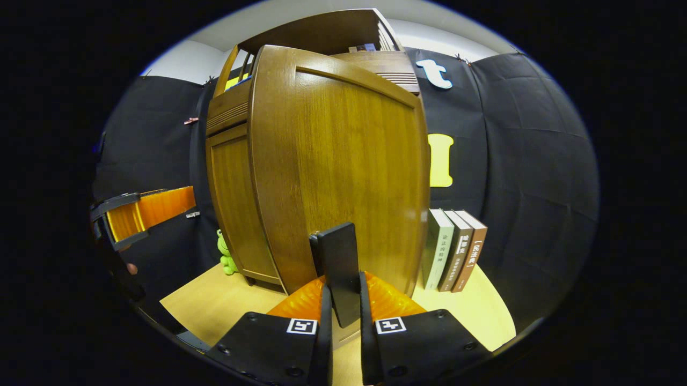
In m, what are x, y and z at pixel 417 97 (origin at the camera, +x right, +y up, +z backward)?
(0.127, 0.199, -0.234)

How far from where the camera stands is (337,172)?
0.148m

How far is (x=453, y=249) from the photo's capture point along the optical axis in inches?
14.97

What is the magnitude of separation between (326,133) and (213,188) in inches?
17.16

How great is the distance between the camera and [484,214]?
78.9 cm

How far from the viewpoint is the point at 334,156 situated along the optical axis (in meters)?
0.144

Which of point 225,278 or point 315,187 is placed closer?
point 315,187

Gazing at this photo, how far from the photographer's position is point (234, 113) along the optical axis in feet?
1.055

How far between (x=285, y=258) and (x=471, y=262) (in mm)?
500

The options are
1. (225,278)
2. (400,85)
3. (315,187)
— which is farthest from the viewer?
(225,278)

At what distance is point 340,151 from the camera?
148 millimetres

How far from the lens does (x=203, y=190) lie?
78.4 cm

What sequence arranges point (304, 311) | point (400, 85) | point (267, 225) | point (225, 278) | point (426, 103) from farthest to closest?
point (426, 103)
point (225, 278)
point (400, 85)
point (267, 225)
point (304, 311)

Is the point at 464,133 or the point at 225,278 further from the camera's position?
the point at 464,133

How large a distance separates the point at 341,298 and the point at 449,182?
2.924 feet

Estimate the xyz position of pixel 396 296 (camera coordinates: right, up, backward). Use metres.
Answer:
(0.033, -0.072, -0.089)

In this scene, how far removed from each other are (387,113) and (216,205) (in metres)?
0.499

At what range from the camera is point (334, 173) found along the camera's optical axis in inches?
5.75

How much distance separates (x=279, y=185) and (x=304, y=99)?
81 millimetres

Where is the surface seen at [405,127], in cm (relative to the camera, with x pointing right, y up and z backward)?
(8.6, 11.3, -21.5)

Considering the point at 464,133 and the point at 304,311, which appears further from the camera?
the point at 464,133

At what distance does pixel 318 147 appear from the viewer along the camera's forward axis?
13.2 centimetres

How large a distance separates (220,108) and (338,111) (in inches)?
17.33
